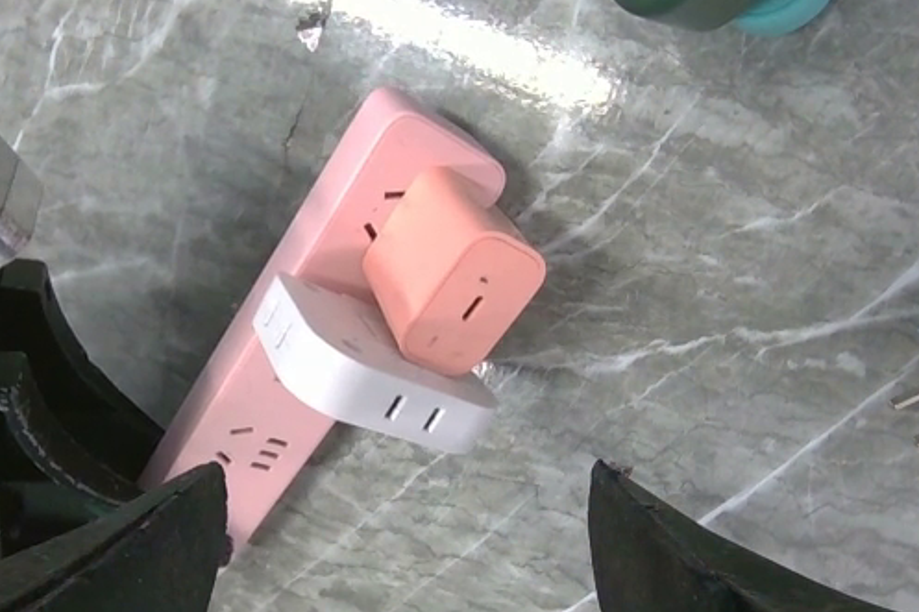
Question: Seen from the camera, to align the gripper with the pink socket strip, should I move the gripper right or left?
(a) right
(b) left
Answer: b

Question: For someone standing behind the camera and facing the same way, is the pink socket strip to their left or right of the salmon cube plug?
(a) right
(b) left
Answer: b

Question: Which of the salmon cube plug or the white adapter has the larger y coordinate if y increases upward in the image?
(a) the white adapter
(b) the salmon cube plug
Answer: b

